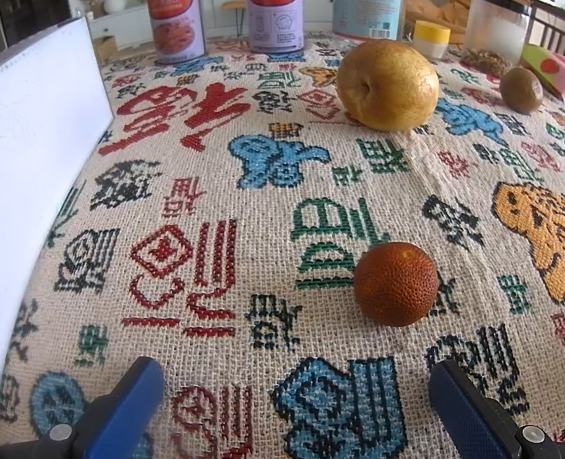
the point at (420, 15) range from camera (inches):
57
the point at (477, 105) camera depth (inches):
10
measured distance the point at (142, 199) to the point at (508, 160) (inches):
10
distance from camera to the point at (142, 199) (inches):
7
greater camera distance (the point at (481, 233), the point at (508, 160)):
point at (508, 160)
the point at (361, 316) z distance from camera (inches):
5
